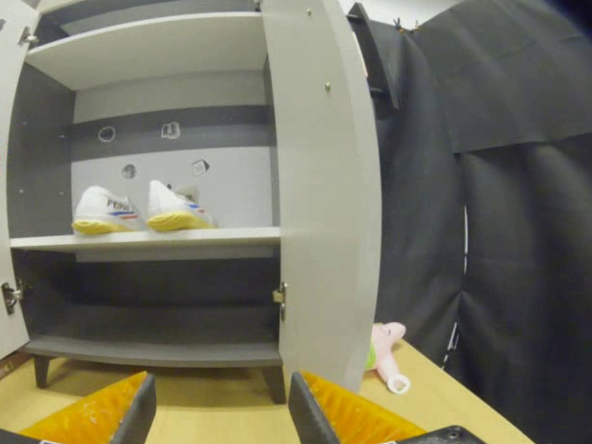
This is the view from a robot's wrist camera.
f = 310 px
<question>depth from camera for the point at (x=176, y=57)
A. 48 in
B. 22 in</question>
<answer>B</answer>
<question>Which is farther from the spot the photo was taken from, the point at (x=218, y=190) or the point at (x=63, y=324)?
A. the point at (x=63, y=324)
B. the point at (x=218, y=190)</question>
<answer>B</answer>
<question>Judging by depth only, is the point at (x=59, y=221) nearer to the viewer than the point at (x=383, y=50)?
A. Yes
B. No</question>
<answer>A</answer>
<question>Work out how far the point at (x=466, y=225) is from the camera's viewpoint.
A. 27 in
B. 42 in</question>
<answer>B</answer>
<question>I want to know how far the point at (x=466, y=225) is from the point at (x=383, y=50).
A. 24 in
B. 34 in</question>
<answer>B</answer>
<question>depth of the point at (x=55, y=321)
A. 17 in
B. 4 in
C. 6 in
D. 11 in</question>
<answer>A</answer>
